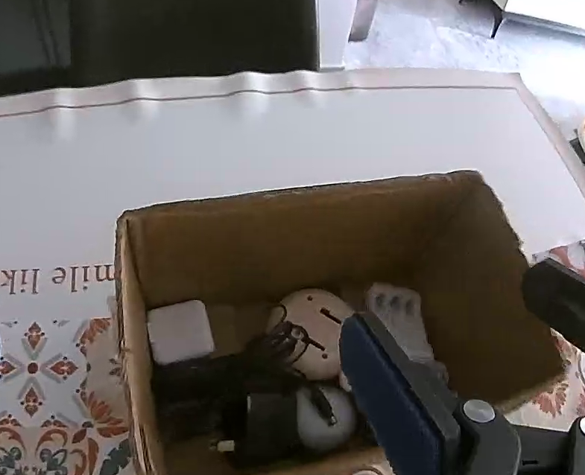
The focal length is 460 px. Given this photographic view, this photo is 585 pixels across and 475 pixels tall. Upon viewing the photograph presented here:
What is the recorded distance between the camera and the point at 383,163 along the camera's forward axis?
0.50 meters

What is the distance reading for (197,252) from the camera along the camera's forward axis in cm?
28.0

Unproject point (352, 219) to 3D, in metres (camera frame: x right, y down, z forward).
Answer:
(0.039, -0.011, 0.294)

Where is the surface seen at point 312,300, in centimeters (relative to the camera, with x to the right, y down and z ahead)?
(1.6, 4.8, 34.9)

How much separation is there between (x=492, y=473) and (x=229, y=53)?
68.7 centimetres

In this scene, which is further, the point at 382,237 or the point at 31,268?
the point at 31,268

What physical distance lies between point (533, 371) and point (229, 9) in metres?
0.61

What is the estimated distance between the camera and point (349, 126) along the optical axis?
519 mm

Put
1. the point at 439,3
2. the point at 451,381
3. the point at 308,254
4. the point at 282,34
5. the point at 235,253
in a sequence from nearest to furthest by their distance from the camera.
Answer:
the point at 235,253 < the point at 308,254 < the point at 451,381 < the point at 282,34 < the point at 439,3

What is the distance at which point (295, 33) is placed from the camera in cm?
66.4

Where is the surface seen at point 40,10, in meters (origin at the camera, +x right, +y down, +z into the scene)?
(-0.792, -0.750, 1.196)

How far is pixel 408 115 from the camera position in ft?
1.80

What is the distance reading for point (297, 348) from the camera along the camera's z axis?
0.33 metres

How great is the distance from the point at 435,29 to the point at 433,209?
214.9cm

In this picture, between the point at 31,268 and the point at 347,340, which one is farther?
the point at 31,268

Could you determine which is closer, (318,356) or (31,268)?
(318,356)

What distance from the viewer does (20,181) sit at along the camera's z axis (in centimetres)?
40.4

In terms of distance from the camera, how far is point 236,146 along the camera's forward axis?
1.559ft

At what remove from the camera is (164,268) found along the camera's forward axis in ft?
0.94

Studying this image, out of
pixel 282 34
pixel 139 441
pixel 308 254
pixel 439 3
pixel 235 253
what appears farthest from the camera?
pixel 439 3

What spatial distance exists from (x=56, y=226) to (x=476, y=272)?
36.1cm

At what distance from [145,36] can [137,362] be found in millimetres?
559

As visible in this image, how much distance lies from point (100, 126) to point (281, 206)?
0.30 meters
